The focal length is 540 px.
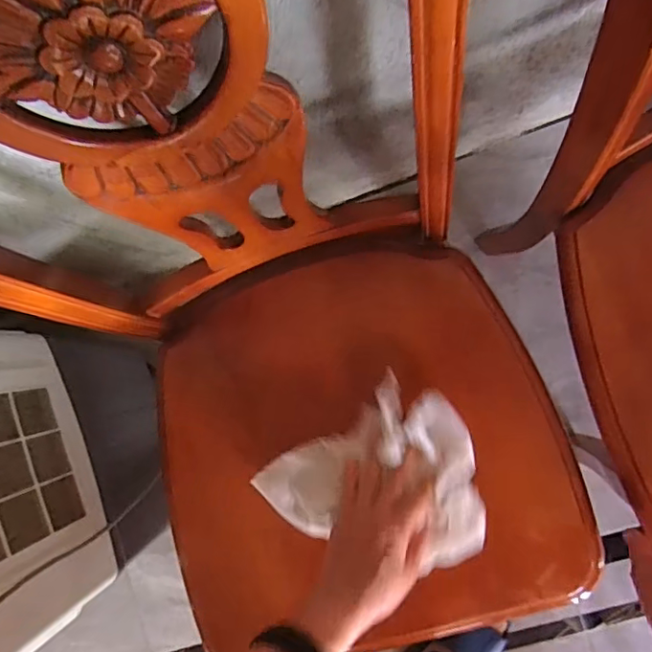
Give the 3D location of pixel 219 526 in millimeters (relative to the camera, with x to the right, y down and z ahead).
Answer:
(-114, 215, 581)

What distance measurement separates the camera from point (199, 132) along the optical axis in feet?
1.155

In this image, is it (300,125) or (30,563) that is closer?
(300,125)

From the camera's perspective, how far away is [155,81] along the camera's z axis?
31.0 centimetres

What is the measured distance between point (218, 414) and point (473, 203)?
24.00 inches

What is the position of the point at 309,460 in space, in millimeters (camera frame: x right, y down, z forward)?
(-17, 141, 570)

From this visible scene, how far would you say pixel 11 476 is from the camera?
1.994 feet

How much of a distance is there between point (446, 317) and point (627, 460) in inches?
8.72

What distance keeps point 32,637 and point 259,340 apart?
15.47 inches

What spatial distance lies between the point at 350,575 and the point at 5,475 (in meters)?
0.398

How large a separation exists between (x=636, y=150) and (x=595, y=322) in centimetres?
16.8

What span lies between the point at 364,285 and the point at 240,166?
0.712ft

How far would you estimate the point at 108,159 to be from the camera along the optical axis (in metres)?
0.358

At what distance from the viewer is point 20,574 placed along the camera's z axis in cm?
55.8

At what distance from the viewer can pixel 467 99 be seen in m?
0.740

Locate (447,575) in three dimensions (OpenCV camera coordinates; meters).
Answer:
(0.126, 0.260, 0.561)

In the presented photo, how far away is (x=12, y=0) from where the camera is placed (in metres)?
0.247

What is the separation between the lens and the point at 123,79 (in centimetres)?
30.3

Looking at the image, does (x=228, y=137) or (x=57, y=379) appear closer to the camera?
(x=228, y=137)

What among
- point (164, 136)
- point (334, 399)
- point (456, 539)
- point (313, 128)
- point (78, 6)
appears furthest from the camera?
point (313, 128)

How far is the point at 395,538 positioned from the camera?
49.9 cm

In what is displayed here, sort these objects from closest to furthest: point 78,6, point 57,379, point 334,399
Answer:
point 78,6
point 334,399
point 57,379
